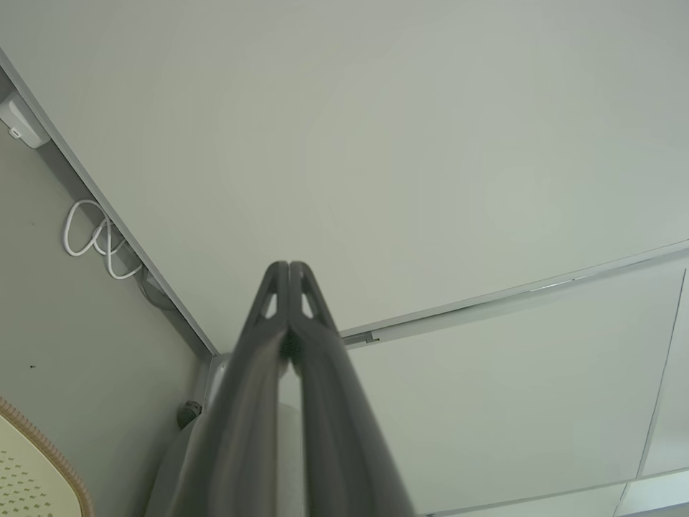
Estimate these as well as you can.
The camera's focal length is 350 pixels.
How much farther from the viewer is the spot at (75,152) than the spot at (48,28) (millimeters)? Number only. 114
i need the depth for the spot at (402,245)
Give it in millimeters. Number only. 796
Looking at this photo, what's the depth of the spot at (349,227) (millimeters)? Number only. 757
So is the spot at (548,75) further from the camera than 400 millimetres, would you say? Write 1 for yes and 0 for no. 1
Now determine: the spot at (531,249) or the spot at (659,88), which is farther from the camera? spot at (531,249)
